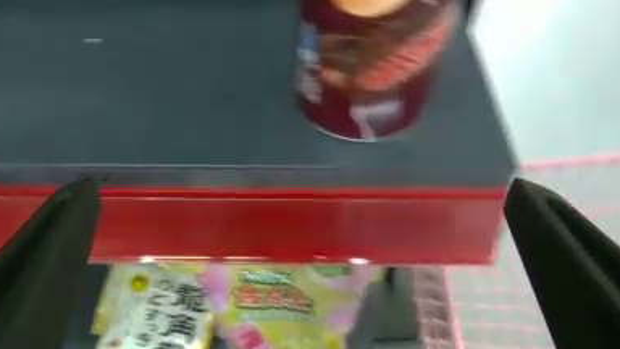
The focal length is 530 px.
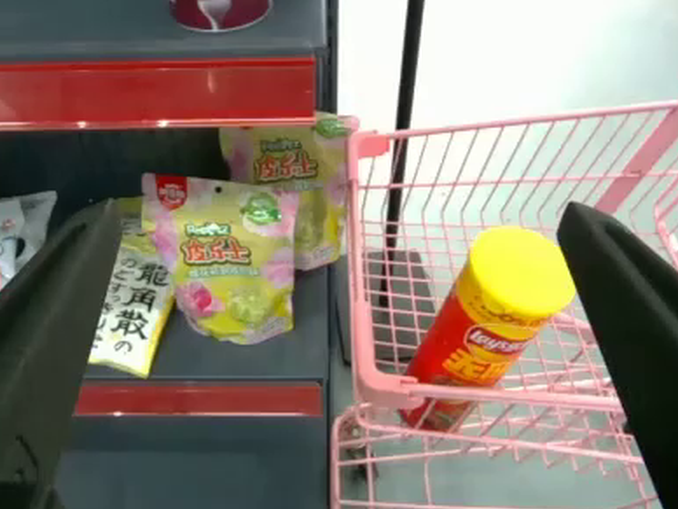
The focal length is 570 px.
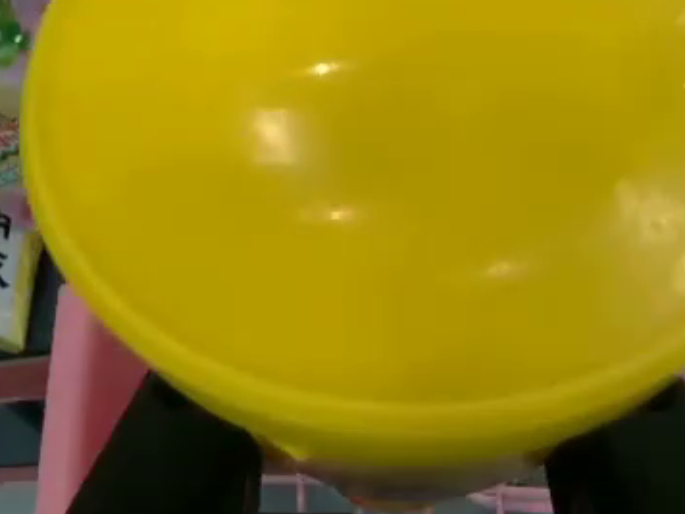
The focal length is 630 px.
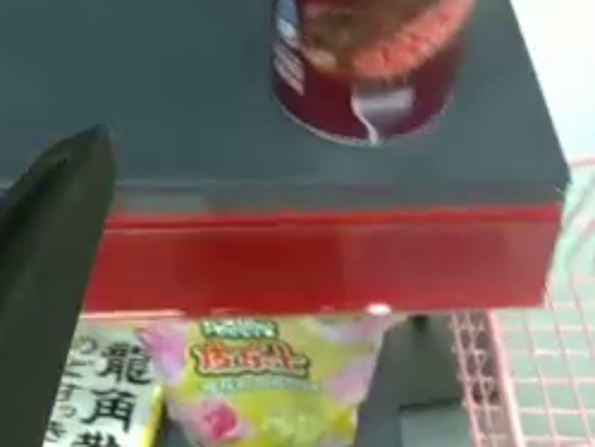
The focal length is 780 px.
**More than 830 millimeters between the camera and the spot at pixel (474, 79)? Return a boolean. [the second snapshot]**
true

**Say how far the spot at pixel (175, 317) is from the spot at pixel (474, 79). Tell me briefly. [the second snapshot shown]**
Around 1642 millimeters.

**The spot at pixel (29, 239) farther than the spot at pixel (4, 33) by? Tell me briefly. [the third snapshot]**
Roughly 181 millimeters farther from the camera.

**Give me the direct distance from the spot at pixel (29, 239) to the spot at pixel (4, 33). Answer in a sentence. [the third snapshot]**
I get 214 millimeters.

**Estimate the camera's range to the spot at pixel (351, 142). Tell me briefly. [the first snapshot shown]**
Looks like 257 millimeters.

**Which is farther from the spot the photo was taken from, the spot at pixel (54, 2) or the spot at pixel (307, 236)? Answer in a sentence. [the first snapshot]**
The spot at pixel (54, 2) sits farther back.

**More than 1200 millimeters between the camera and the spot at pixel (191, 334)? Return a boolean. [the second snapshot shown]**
false

